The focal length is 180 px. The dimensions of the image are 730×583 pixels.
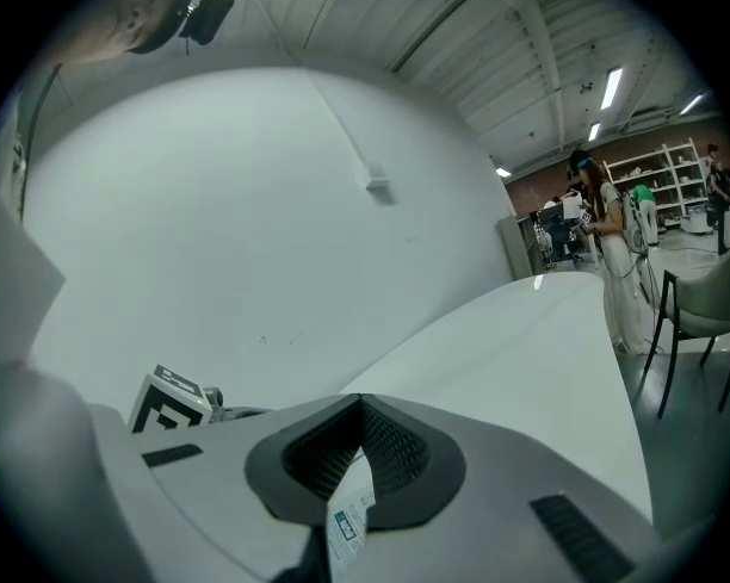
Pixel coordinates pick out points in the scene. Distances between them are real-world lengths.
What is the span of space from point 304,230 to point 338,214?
0.12 metres

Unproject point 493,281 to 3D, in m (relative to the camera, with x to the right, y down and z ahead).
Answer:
(0.784, -0.069, 0.977)

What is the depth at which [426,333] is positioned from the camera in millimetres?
576

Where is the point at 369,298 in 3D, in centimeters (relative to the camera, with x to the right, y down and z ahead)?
(1.3, 2.2, 54.6)

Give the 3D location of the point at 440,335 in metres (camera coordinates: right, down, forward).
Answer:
(0.231, 0.132, 0.516)

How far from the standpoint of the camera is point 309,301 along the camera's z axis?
0.46 m

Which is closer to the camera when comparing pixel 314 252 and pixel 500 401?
pixel 500 401

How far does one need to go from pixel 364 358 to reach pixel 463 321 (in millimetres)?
339

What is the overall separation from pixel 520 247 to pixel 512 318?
1020 mm

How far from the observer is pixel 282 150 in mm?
474

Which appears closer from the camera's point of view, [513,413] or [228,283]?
[513,413]

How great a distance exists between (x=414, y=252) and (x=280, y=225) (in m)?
0.47

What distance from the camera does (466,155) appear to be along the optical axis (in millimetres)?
1157

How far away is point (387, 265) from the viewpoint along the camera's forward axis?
0.60m

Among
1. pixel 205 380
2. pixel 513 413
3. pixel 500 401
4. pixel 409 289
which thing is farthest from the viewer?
pixel 409 289

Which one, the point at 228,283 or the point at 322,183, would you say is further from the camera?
the point at 322,183

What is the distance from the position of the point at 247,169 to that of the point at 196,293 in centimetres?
37.2

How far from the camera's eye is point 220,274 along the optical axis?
36.3cm

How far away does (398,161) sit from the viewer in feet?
2.36

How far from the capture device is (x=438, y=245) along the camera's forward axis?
749mm

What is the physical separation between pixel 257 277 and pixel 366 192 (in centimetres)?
46.1

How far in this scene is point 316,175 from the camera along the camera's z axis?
520mm

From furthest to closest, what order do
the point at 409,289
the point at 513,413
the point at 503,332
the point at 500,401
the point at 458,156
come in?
the point at 458,156, the point at 409,289, the point at 503,332, the point at 500,401, the point at 513,413
